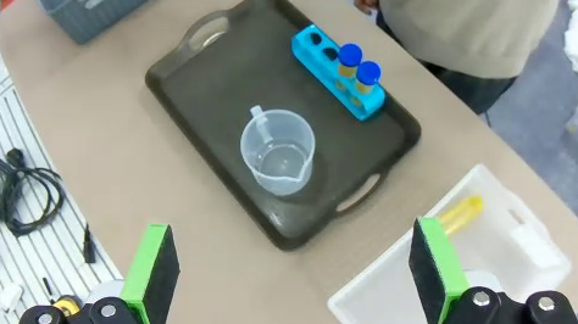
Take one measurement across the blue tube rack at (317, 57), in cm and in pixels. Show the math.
Actual size: about 17.4 cm
Edge pixels: (298, 33), (376, 110)
Size in pixels = sqrt((376 - 298)^2 + (110 - 33)^2) = 110 px
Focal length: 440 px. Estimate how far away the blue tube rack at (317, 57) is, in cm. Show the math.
Depth = focal length * actual size / size in pixels = 440 * 17.4 / 110 = 69.6 cm
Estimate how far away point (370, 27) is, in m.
0.77
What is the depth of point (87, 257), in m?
0.74
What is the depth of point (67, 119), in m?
0.73
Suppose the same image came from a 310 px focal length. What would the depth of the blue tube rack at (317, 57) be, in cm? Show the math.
Depth = focal length * actual size / size in pixels = 310 * 17.4 / 110 = 49.0 cm
